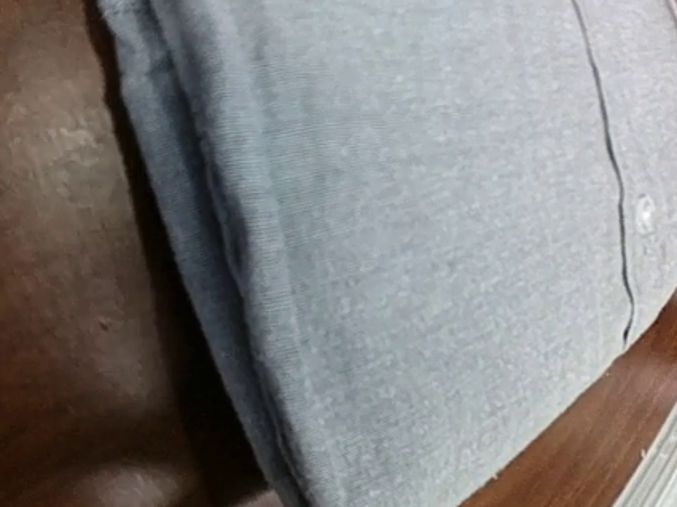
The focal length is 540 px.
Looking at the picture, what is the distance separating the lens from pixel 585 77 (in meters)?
0.175

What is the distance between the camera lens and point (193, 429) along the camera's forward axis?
99mm

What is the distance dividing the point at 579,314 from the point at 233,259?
0.404 ft

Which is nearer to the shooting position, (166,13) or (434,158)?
(166,13)

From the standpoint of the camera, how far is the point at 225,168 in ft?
0.286

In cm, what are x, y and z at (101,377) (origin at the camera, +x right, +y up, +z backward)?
(-4.2, -2.1, -8.7)

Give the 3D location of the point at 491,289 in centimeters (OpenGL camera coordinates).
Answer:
(3.9, -0.9, -13.3)

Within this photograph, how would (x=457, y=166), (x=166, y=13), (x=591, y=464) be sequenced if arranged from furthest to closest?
1. (x=591, y=464)
2. (x=457, y=166)
3. (x=166, y=13)

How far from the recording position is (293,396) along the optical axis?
9.1 centimetres

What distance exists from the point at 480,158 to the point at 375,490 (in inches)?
3.32

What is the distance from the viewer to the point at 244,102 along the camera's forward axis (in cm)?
9.0

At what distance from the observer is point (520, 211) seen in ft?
0.467

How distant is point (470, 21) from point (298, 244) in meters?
0.083

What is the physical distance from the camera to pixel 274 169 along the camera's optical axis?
3.76 inches

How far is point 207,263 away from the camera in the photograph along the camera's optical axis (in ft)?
0.299

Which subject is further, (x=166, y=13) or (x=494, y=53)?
(x=494, y=53)

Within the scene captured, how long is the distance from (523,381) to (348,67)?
96 mm

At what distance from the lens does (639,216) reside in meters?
0.200

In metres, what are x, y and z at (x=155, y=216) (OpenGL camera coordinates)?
(-0.033, 0.007, -0.093)

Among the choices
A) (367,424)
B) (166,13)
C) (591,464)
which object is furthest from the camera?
(591,464)

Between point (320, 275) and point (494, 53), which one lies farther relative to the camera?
point (494, 53)

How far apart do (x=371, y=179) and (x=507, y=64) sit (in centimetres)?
6.6

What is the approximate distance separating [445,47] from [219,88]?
0.067m
